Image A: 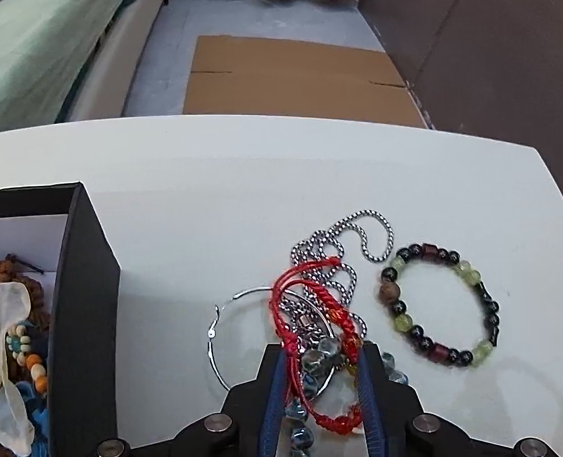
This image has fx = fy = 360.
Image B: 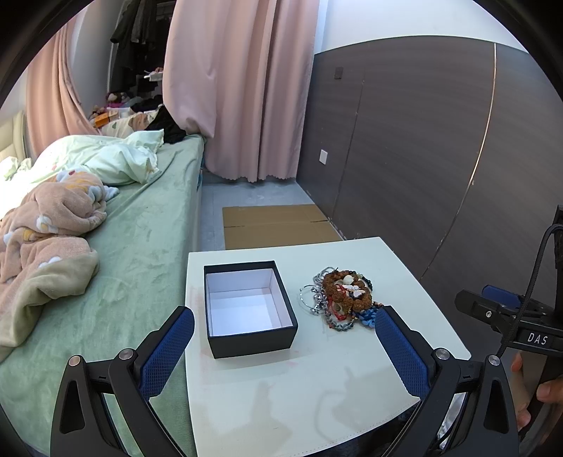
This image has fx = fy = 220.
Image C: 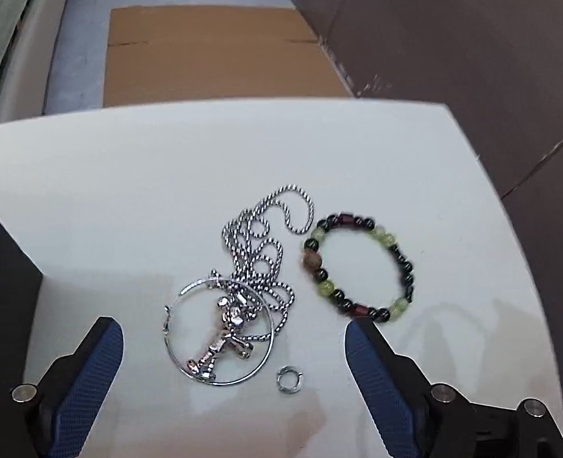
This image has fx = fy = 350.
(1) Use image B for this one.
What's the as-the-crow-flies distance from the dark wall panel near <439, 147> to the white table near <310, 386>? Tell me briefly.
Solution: About 830 millimetres, straight-line.
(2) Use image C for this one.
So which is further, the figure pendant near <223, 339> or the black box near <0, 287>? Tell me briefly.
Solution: The figure pendant is the farther one.
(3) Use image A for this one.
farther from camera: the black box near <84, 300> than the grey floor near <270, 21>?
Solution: No.
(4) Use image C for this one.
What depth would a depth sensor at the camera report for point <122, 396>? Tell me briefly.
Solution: Close to 130 millimetres.
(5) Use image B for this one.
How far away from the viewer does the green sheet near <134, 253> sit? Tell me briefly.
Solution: Maybe 367 millimetres.
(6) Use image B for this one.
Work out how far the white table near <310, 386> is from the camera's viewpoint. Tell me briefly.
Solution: The camera is 228 millimetres from the white table near <310, 386>.
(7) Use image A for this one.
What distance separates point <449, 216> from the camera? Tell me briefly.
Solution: Depth: 191 millimetres.
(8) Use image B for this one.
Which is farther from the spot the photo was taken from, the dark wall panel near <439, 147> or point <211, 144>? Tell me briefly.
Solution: Point <211, 144>.
